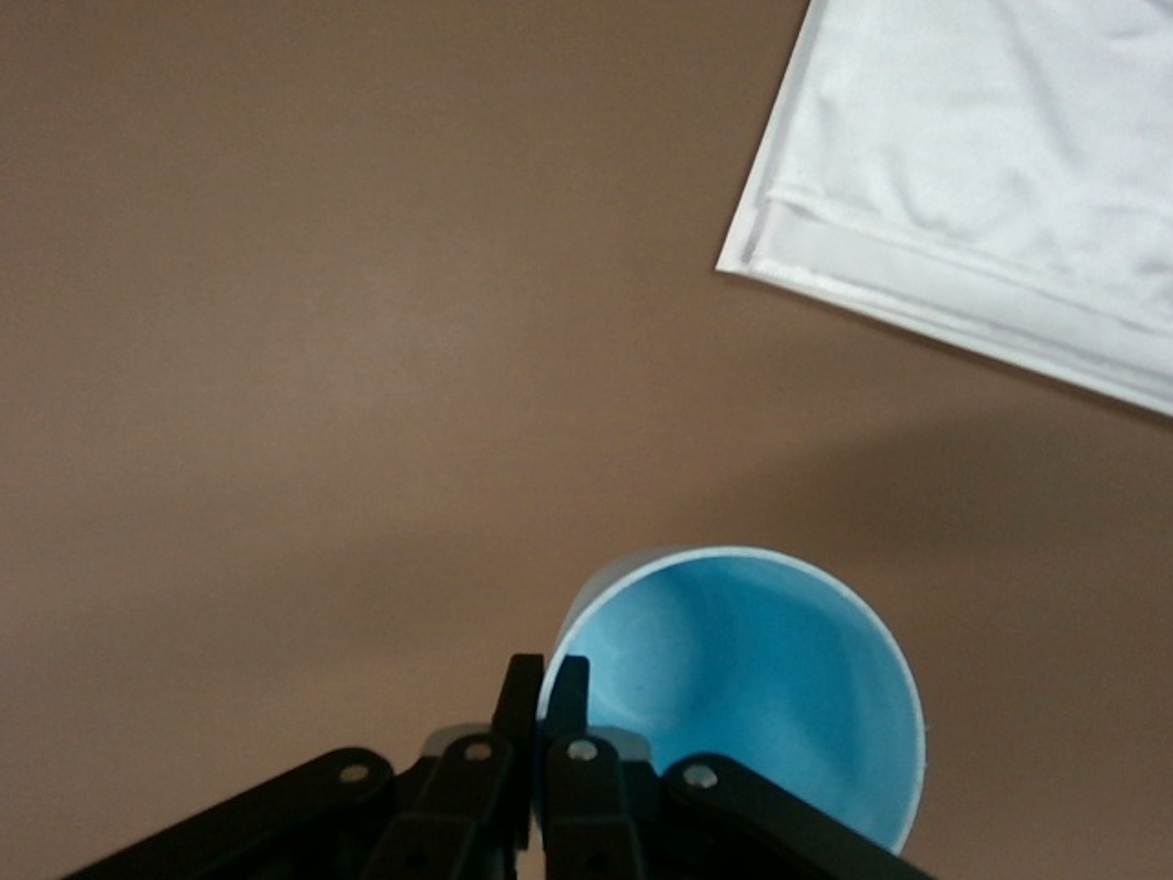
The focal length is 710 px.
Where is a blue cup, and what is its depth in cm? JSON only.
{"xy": [735, 651], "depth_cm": 20.9}
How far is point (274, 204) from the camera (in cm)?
40.1
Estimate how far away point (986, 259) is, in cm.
37.5
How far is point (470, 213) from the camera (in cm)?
39.4
